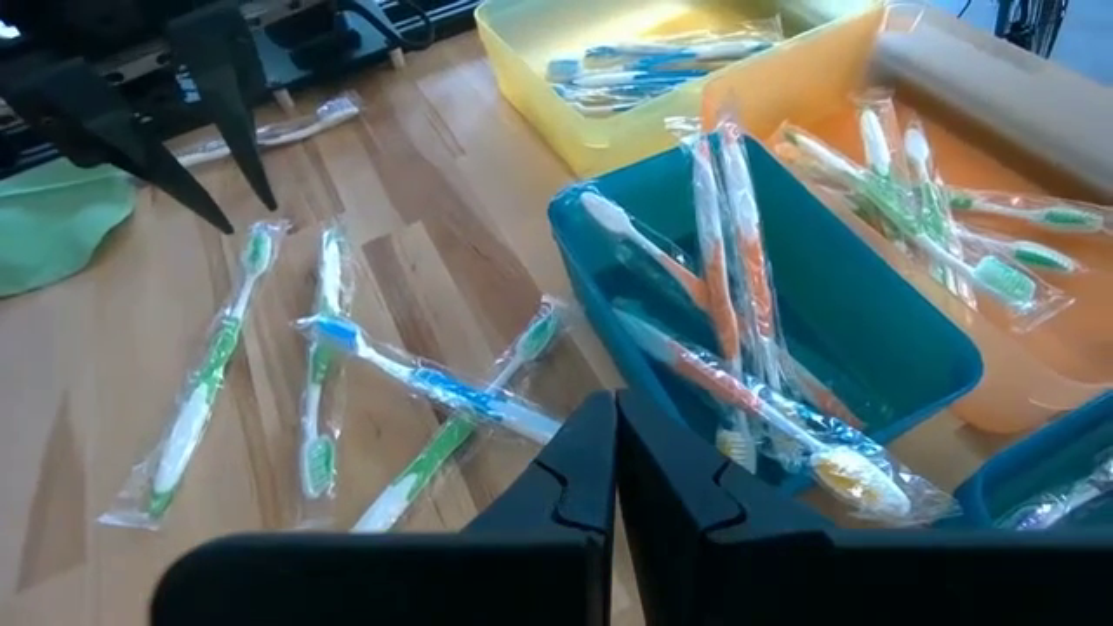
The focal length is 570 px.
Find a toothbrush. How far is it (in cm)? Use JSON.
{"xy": [256, 258], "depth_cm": 38.3}
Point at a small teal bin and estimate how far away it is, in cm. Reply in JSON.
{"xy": [875, 341], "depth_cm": 27.4}
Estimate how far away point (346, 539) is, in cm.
3.5
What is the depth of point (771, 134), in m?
0.399
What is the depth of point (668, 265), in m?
0.291
